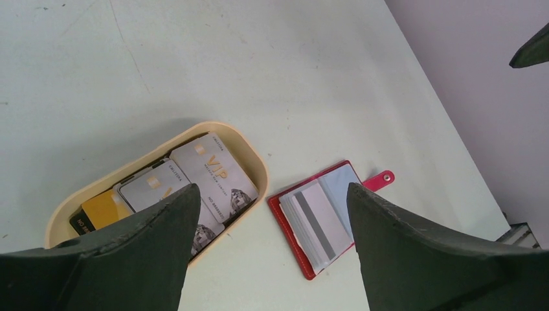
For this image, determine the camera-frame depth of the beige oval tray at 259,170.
30.4 centimeters from the camera.
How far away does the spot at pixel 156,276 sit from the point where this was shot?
It's 9.6 centimeters away.
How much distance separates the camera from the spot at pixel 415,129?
That's 56.3 centimeters.
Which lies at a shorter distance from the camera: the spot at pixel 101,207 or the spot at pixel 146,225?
The closer one is the spot at pixel 146,225.
